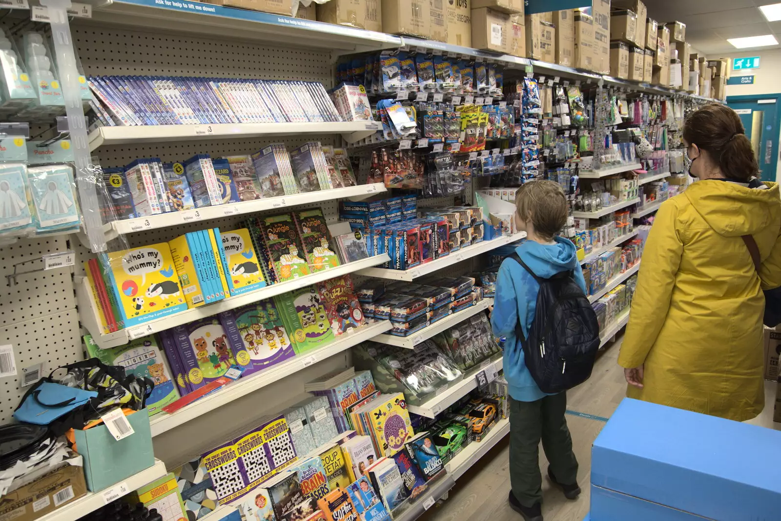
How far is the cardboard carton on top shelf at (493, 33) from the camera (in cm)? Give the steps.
Endpoints: (488, 8), (488, 50)
Actual size ≈ 25.0 cm
Size in the image = 50 - 8 = 42 px
Focal length ≈ 510 px
Distance from the camera = focal length × actual size / size in the image = 510 × 25.0 / 42 = 303.6 cm
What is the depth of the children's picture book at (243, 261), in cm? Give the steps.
Endpoints: (217, 228), (237, 294)
Actual size ≈ 29.1 cm
Size in the image = √((237 - 217)² + (294 - 228)²) = 69 px
Distance from the camera = focal length × actual size / size in the image = 510 × 29.1 / 69 = 215.1 cm
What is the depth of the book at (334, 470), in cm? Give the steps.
Endpoints: (330, 447), (342, 488)
Actual size ≈ 19.9 cm
Size in the image = √((342 - 330)² + (488 - 447)²) = 43 px
Distance from the camera = focal length × actual size / size in the image = 510 × 19.9 / 43 = 236.0 cm
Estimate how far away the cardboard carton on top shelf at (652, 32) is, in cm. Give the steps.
Endpoints: (652, 19), (650, 49)
Actual size ≈ 32.7 cm
Size in the image = √((652 - 650)² + (49 - 19)²) = 30 px
Distance from the camera = focal length × actual size / size in the image = 510 × 32.7 / 30 = 555.9 cm
